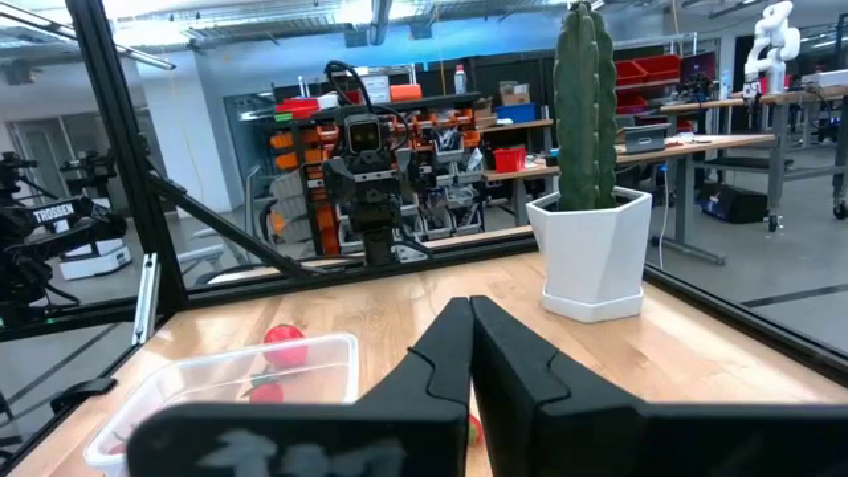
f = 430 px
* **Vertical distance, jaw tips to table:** 20.8 centimeters
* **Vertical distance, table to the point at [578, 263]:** 7.3 centimeters
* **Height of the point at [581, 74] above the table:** 28.0 centimeters
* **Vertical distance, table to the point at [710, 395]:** 0.0 centimeters
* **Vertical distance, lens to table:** 25.7 centimeters
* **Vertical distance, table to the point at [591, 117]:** 23.4 centimeters
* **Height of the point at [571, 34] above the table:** 32.4 centimeters
